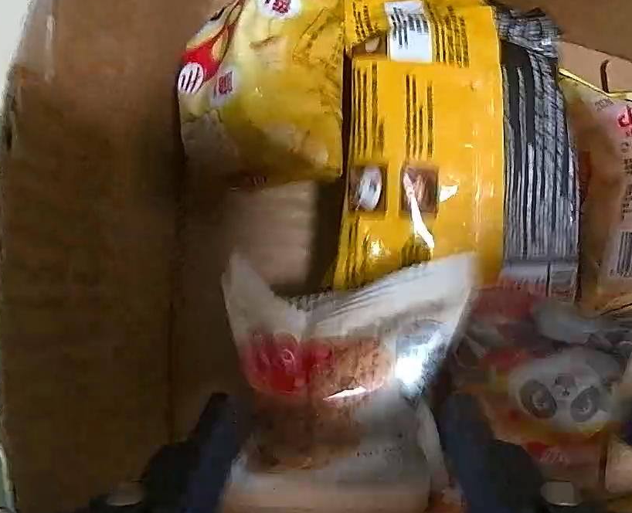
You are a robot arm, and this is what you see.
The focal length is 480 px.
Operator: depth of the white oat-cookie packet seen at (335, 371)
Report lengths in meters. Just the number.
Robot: 0.134
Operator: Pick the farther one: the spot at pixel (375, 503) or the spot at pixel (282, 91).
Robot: spot at pixel (375, 503)
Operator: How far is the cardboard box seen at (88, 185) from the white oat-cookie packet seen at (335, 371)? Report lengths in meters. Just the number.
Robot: 0.086
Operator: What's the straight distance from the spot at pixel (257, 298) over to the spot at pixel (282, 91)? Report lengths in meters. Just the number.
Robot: 0.060
